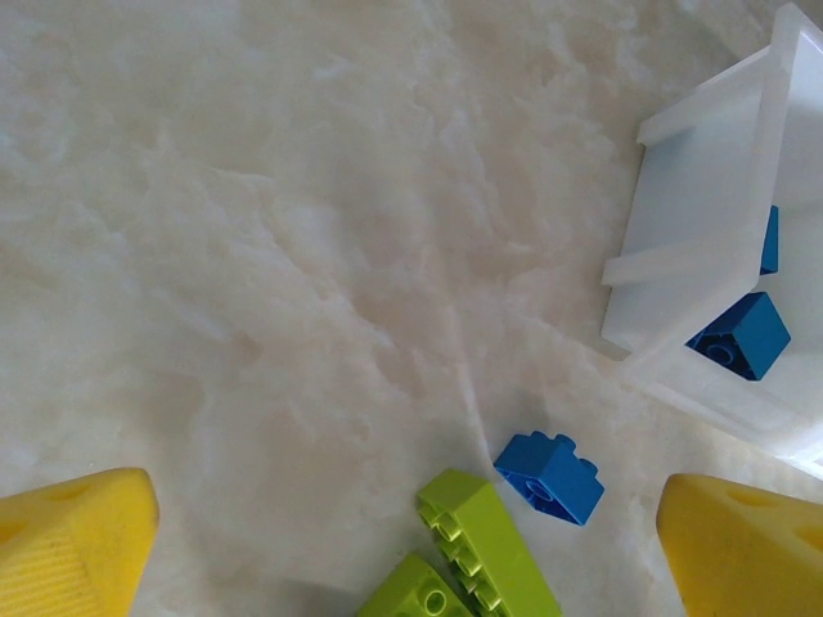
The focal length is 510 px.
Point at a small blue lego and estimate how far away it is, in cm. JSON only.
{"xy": [548, 477], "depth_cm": 20.2}
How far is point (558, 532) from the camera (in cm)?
23.7
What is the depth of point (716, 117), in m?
0.24
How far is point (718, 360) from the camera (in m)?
0.27
